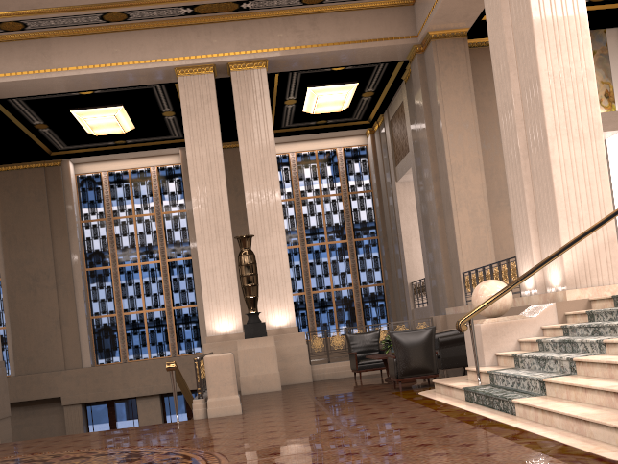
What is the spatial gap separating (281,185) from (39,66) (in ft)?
29.6

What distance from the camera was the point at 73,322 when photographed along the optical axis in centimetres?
2263

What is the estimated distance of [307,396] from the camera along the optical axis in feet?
41.2

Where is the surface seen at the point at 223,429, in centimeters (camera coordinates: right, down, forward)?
(-95, 218, 918)

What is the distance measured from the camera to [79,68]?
16471 millimetres

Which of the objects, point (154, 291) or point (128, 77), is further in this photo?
point (154, 291)

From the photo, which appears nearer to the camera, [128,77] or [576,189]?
[576,189]

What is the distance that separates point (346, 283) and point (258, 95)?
27.6 ft

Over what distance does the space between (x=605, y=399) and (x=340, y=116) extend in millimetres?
17081

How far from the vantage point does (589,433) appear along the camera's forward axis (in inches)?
228

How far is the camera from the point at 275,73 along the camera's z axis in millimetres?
17846

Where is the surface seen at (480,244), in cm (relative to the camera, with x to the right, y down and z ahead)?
(324, 24, 1602)

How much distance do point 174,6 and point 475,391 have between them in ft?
33.7

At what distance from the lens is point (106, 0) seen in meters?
15.6

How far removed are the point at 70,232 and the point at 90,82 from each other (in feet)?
23.0

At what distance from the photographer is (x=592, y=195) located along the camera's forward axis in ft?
33.9

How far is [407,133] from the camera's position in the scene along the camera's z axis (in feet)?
64.4

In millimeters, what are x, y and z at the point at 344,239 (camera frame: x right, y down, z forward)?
(993, 229, 24025)

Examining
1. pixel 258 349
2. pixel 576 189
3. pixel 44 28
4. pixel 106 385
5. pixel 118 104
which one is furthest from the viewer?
pixel 106 385

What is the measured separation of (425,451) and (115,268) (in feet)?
60.7

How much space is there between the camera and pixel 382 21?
17.0 m

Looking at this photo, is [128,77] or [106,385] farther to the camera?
[106,385]

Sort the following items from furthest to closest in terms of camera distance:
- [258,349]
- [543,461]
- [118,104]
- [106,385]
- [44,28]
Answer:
1. [106,385]
2. [118,104]
3. [44,28]
4. [258,349]
5. [543,461]
